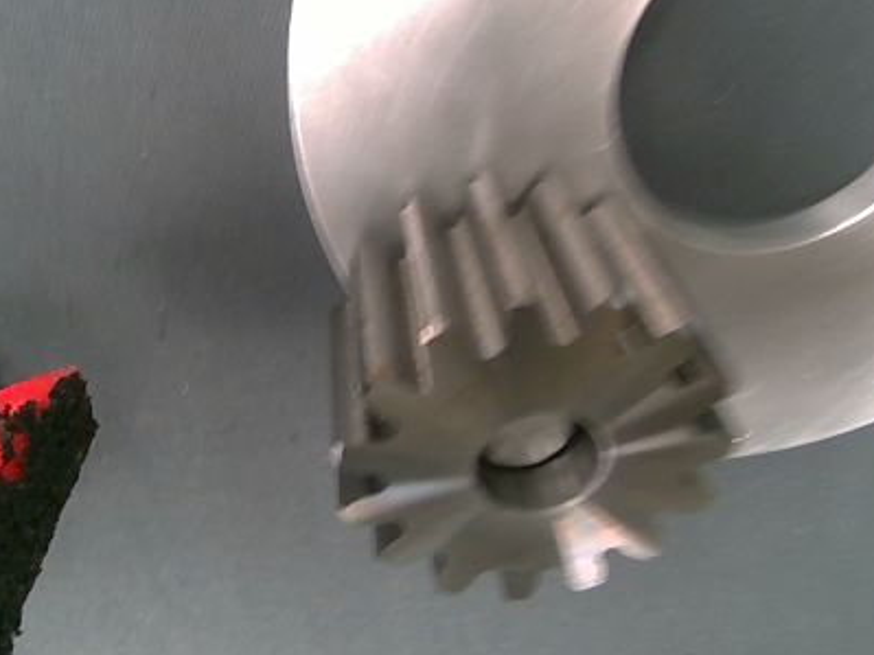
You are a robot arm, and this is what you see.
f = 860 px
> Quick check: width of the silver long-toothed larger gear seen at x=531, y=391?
0.046 metres
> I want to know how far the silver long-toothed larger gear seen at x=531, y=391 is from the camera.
0.099 metres
